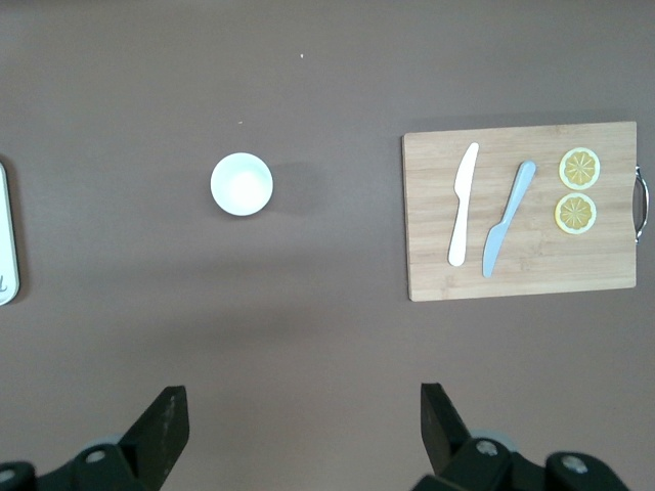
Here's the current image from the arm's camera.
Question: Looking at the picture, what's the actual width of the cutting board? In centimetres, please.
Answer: Approximately 32.1 centimeters

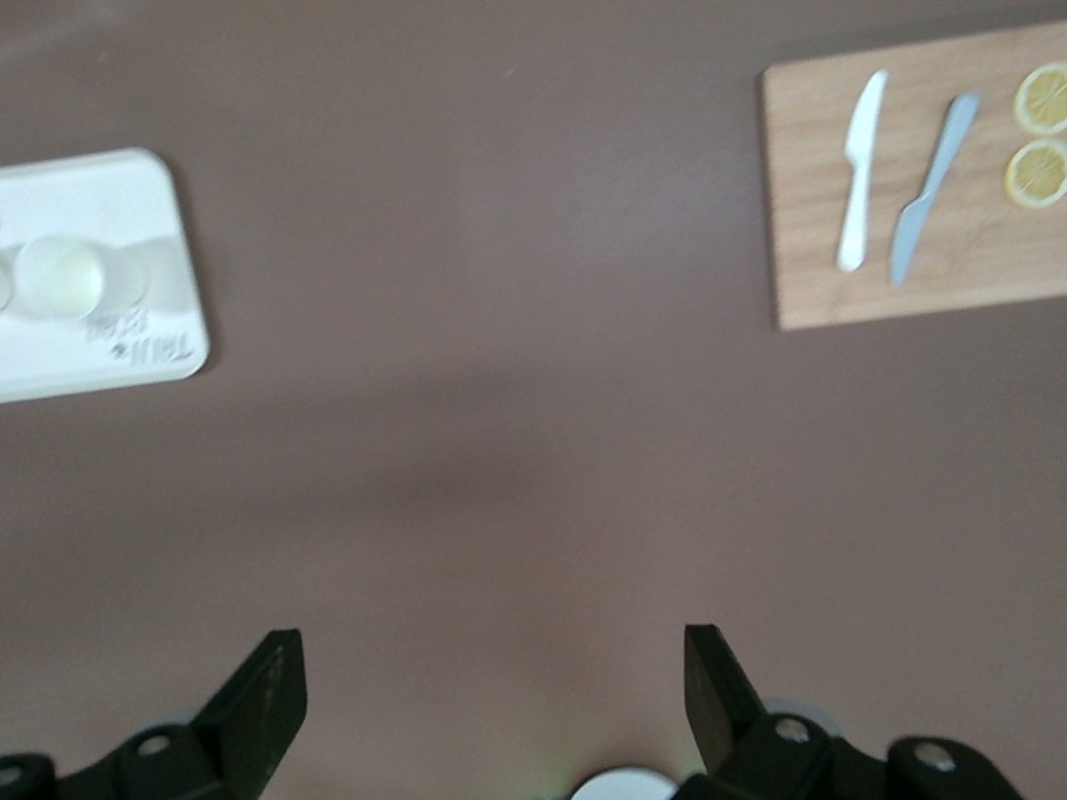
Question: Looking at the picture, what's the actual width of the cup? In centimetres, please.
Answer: Approximately 7.8 centimeters

